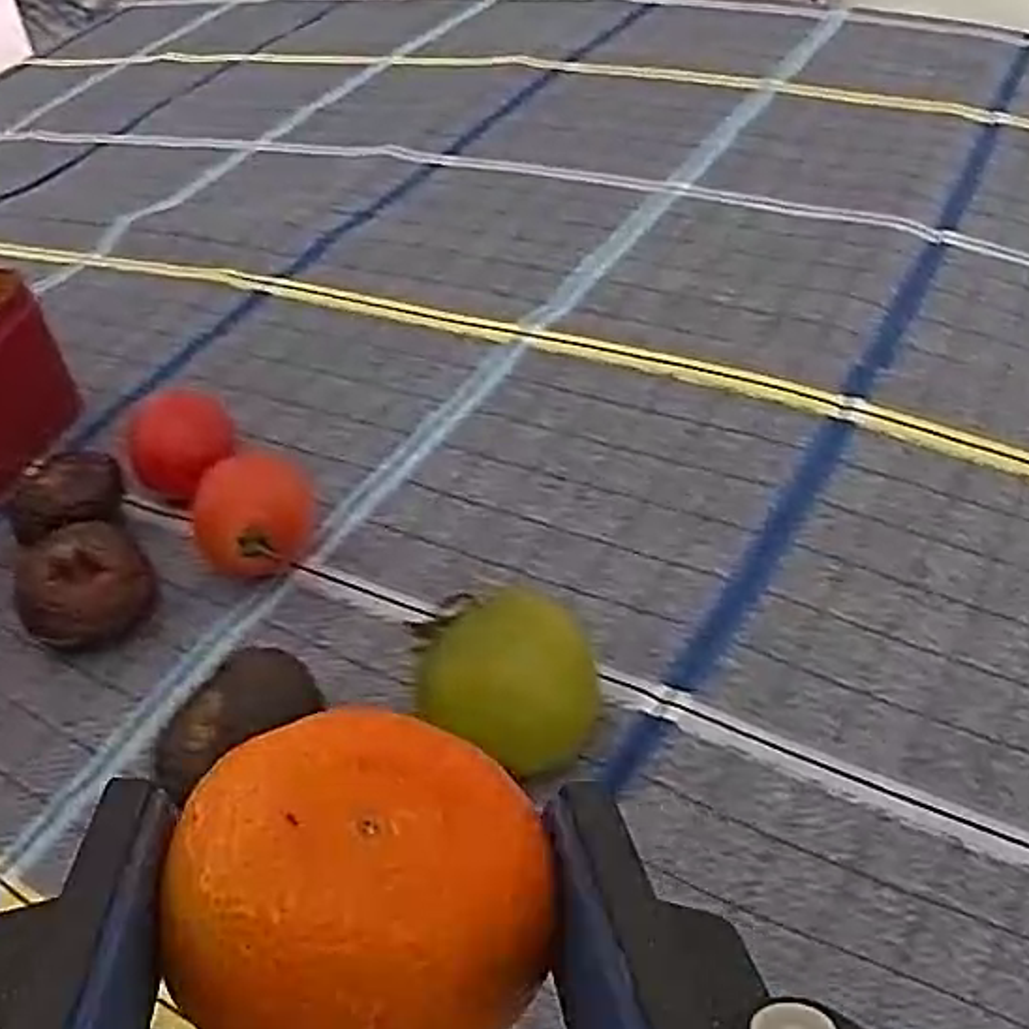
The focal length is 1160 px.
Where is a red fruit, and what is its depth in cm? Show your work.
Location: (252, 507)
Opposite edges: (254, 449), (254, 577)
Apparent size = 577 − 449 = 128 px
Real size ≈ 3.2 cm
Distance = focal length × real size / apparent size = 1160 × 3.2 / 128 = 29.0 cm
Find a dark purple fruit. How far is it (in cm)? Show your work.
Location: (85, 584)
Opposite edges: (19, 619), (145, 556)
Apparent size = √((145 − 19)² + (619 − 556)²) = 141 px
Real size ≈ 3.6 cm
Distance = focal length × real size / apparent size = 1160 × 3.6 / 141 = 29.6 cm
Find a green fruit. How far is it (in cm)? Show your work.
Location: (513, 678)
Opposite edges: (436, 625), (593, 724)
Apparent size = √((593 − 436)² + (724 − 625)²) = 186 px
Real size ≈ 3.6 cm
Distance = focal length × real size / apparent size = 1160 × 3.6 / 186 = 22.5 cm
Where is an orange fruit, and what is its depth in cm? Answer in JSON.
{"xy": [357, 872], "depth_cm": 9.6}
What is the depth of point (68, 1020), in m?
0.077
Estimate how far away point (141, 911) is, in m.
0.097
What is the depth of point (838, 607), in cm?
24.5
